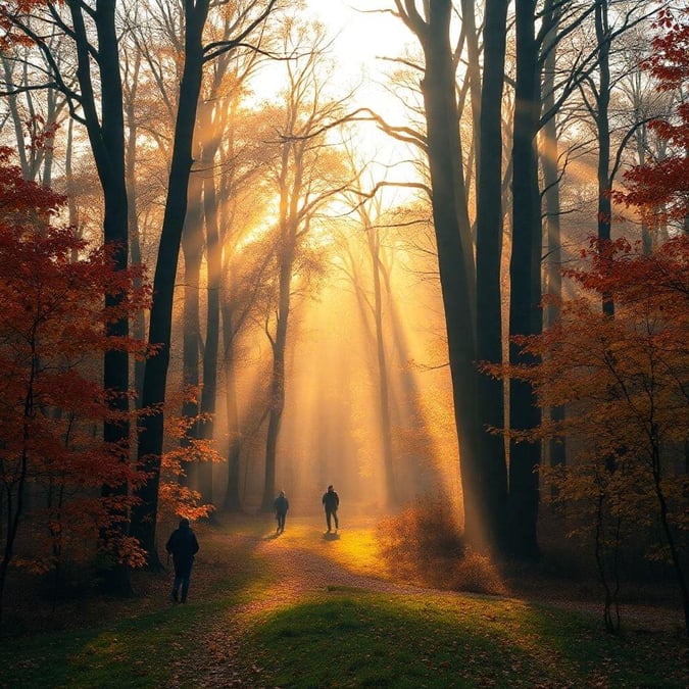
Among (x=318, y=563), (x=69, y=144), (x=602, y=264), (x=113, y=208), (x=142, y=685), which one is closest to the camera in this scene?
(x=142, y=685)

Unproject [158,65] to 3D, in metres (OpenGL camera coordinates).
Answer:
(-5.53, 8.29, -20.20)

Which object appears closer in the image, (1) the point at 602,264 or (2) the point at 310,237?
(1) the point at 602,264

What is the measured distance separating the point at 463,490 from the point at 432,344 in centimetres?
1590

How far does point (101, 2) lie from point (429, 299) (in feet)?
128

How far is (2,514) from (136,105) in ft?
47.5

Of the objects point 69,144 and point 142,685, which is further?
point 69,144

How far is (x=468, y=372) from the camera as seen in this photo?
15469mm

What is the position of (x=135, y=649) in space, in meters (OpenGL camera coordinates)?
(-2.66, -3.88, -8.62)

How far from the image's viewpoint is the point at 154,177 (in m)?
25.7

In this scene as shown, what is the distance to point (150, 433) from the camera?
13.3 metres

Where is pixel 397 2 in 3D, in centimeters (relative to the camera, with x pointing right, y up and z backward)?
(122, 788, -1565)

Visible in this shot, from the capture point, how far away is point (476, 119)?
20219 mm

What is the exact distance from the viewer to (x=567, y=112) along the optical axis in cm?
2294

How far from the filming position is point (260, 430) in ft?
145

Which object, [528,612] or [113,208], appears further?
[113,208]

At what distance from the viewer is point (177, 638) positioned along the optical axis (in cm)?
922

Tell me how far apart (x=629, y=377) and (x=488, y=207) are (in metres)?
5.48

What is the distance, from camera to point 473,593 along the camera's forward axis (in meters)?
12.7

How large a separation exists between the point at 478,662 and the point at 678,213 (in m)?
6.48

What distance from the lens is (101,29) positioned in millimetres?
12688

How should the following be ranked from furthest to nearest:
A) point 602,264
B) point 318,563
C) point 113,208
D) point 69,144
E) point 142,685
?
point 69,144 > point 318,563 > point 113,208 > point 602,264 > point 142,685

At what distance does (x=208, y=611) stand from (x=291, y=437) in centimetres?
4118
